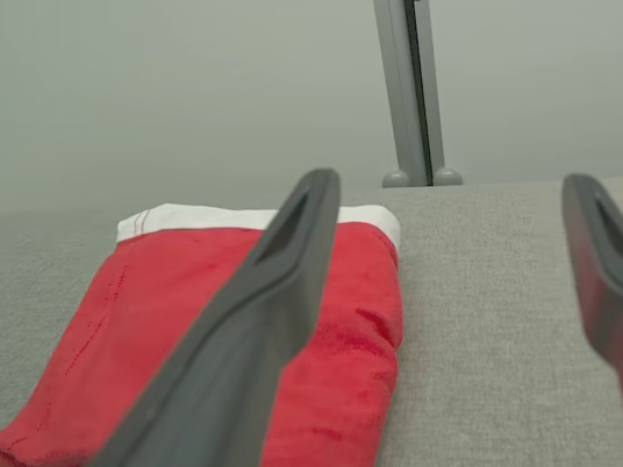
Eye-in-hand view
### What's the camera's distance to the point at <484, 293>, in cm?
Its depth is about 31.3 centimetres.

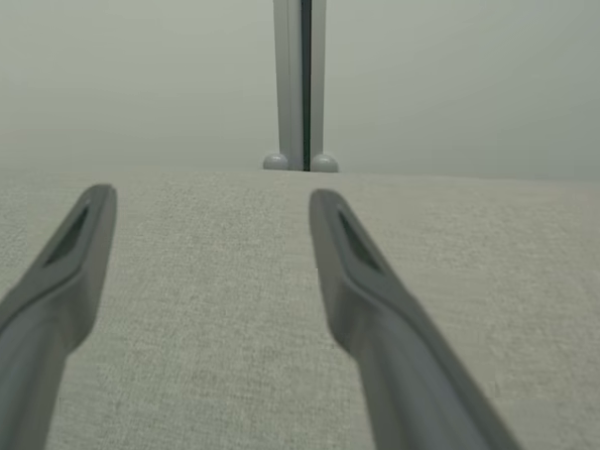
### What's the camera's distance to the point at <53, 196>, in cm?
Its depth is about 39.0 centimetres.

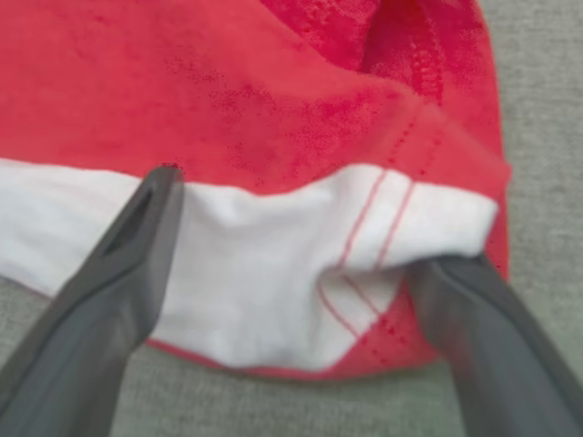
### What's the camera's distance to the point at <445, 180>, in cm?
Its depth is about 9.0 centimetres.

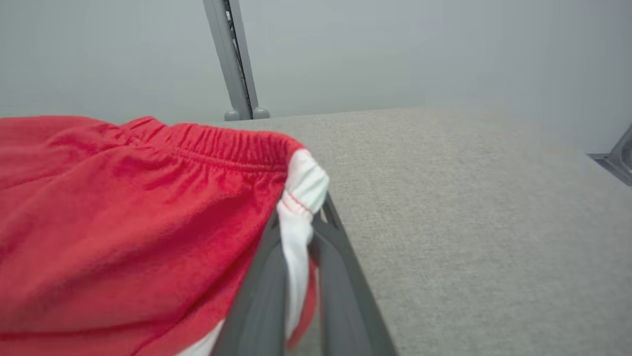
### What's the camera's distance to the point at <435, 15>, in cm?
Its depth is about 48.6 centimetres.

